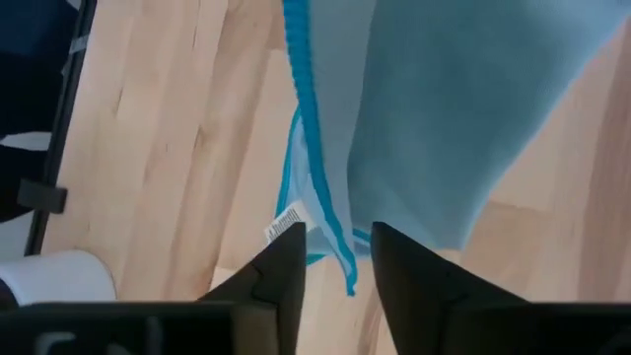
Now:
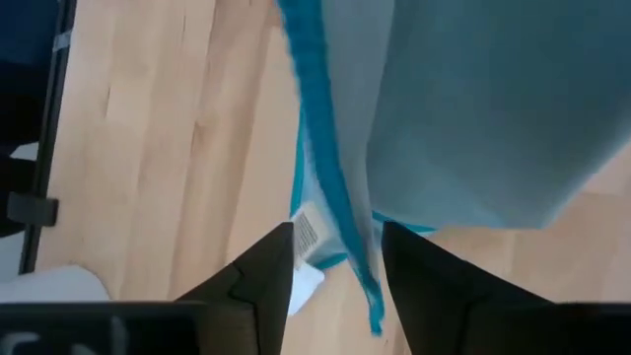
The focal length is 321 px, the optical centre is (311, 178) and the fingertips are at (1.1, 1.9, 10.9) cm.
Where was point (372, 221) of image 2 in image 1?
[350, 226]
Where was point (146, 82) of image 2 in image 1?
[157, 87]
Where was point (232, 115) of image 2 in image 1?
[233, 123]
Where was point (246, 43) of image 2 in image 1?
[250, 59]
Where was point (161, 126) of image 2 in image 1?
[168, 128]
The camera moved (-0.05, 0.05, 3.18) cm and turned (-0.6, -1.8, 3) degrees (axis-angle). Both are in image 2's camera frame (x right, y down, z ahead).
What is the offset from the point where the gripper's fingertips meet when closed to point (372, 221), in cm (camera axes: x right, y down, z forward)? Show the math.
Same point in image 1: (350, 226)
Lens distortion: small
Corrected for the turn = (350, 226) rotated by (0.6, 1.8, -3) degrees = (363, 220)
Disparity in x = 363 - 372 = -9 px, too small to triangulate
Depth ≈ 11.7 cm
Right of the camera = (x - centre x) · depth / focal length = (372 - 311) · 11.7 / 321 = 2.2 cm
Down from the camera = (y - centre y) · depth / focal length = (221 - 178) · 11.7 / 321 = 1.6 cm
Offset = (right, down, depth) - fingertips = (2.2, 1.6, 11.7) - (1.1, 1.9, 10.9) = (1.1, -0.3, 0.8) cm
Would the fingertips close on that exact spot? maybe
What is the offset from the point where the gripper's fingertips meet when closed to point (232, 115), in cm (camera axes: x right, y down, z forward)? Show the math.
Same point in image 1: (233, 123)
Lens distortion: small
Corrected for the turn = (233, 123) rotated by (0.6, 1.8, -3) degrees = (241, 124)
Disparity in x = 241 - 232 = 9 px, too small to triangulate
Depth ≈ 24.1 cm
Right of the camera = (x - centre x) · depth / focal length = (232 - 311) · 24.1 / 321 = -5.9 cm
Down from the camera = (y - centre y) · depth / focal length = (115 - 178) · 24.1 / 321 = -4.7 cm
Offset = (right, down, depth) - fingertips = (-5.9, -4.7, 24.1) - (1.1, 1.9, 10.9) = (-7.0, -6.6, 13.2) cm
Would the fingertips close on that exact spot? no
